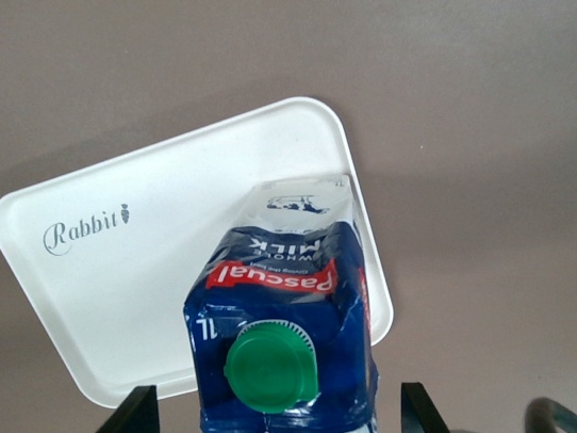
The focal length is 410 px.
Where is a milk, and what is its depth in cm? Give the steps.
Location: (283, 303)
Edge pixels: (189, 338), (368, 318)
Size in pixels = √((368 - 189)² + (338 - 318)²) = 180 px
Physical size ≈ 6.9 cm
Distance = focal length · physical size / size in pixels = 410 · 6.9 / 180 = 15.7 cm
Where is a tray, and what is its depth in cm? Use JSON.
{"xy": [124, 292], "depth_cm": 36.0}
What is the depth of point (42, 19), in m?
0.302
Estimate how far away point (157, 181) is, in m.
0.331
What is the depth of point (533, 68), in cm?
29.9
